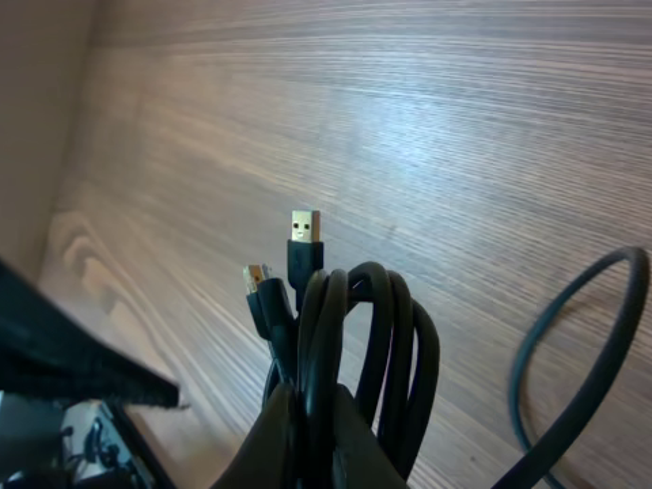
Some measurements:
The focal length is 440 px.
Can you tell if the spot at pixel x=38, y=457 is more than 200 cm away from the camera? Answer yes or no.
yes
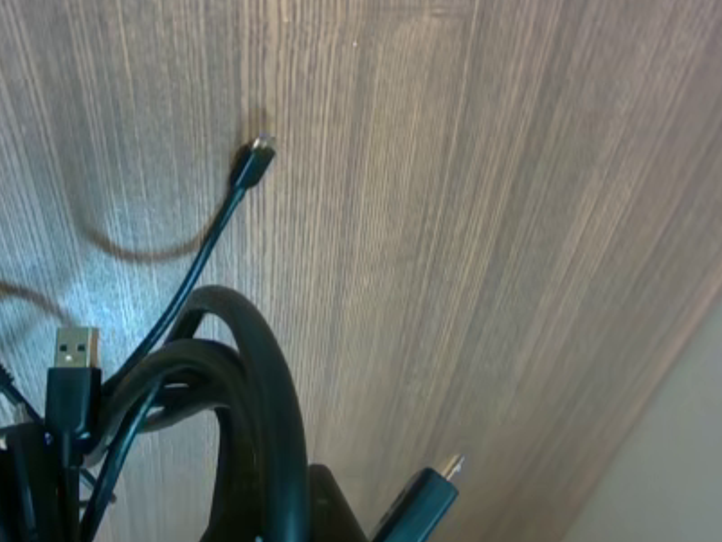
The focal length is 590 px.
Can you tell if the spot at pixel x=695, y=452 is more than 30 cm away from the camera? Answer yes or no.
yes
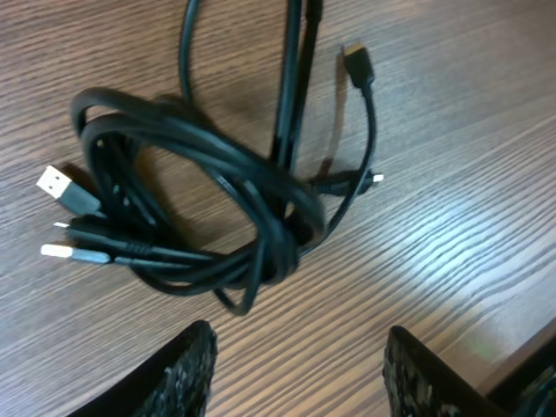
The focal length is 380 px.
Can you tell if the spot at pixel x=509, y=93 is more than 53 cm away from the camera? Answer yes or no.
no
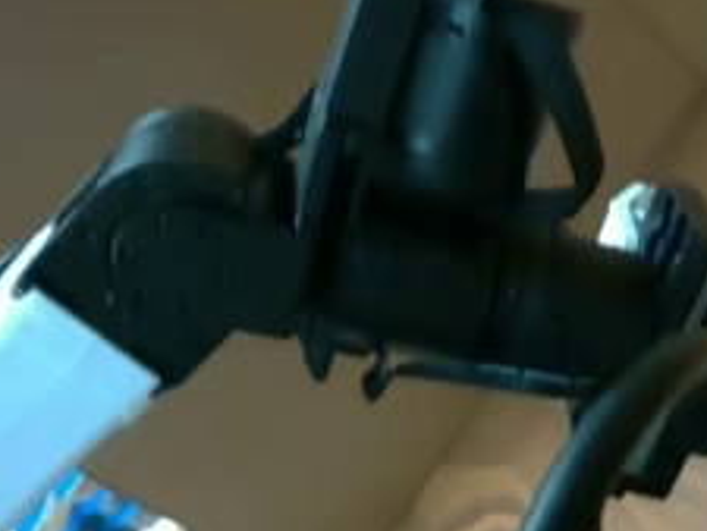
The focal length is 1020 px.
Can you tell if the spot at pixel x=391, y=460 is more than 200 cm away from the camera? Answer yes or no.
no
